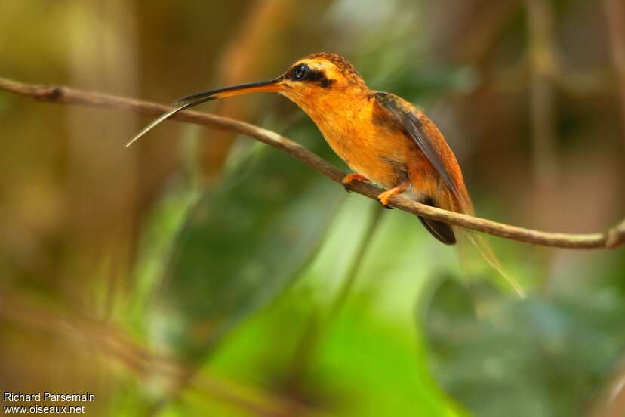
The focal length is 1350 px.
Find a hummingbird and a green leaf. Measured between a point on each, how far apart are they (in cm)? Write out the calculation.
Hummingbird: pixel (367, 136), depth ≈ 28.7 cm
Green leaf: pixel (239, 249), depth ≈ 41.0 cm
Gap in the image plane ≈ 5.2 cm
Depth gap = 41.0 - 28.7 = 12.3 cm
Total distance = sqrt(gap in the image plane^2 + depth gap^2) = sqrt(5.2^2 + 12.3^2) = 13.4 cm
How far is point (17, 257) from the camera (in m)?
0.55
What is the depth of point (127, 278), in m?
0.50
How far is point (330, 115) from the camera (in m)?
0.29
